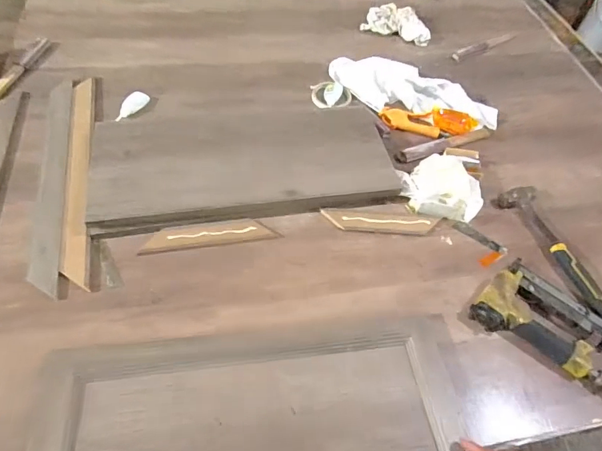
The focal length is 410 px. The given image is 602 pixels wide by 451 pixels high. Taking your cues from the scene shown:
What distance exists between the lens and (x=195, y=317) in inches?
24.18

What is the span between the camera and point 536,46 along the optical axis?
1077 mm

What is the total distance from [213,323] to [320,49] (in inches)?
29.10

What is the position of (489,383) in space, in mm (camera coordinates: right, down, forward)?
(273, 229, 593)

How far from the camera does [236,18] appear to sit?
1.026 m

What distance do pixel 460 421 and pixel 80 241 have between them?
63.7 centimetres

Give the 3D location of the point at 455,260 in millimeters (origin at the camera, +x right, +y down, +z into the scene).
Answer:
(271, 62, 718)

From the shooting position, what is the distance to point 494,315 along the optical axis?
627 mm

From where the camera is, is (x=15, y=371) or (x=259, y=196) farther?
(x=259, y=196)

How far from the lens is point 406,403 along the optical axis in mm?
555

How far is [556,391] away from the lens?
0.597m

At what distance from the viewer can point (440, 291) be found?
2.204ft

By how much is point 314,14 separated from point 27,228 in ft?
2.752

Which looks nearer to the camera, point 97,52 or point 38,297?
point 38,297

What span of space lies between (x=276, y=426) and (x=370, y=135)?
0.541 metres

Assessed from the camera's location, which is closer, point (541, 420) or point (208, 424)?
point (208, 424)

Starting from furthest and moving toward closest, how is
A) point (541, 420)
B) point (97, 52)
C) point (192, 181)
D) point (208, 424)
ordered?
point (97, 52)
point (192, 181)
point (541, 420)
point (208, 424)

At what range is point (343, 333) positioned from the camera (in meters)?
0.639

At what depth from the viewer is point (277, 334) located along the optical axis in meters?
0.637

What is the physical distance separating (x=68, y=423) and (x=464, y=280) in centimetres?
61.9

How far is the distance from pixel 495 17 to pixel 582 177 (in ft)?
1.932

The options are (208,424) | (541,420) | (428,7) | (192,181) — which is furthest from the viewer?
(428,7)

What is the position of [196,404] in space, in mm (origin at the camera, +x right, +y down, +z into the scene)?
(-136, 232, 529)
